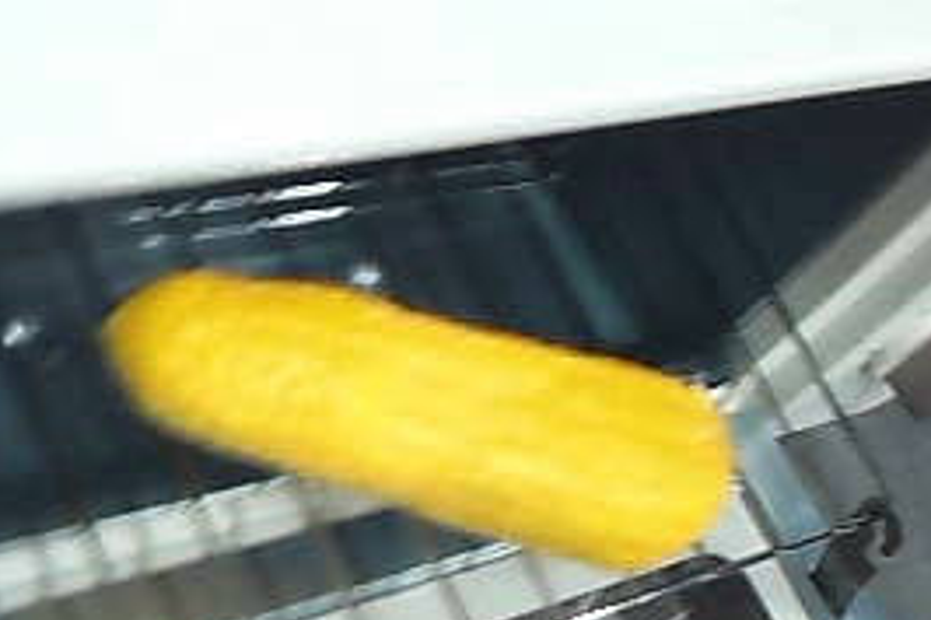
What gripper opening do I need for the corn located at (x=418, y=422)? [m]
About 0.04 meters.
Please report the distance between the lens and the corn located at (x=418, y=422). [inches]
About 11 inches.
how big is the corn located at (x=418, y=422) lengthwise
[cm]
About 13 centimeters.
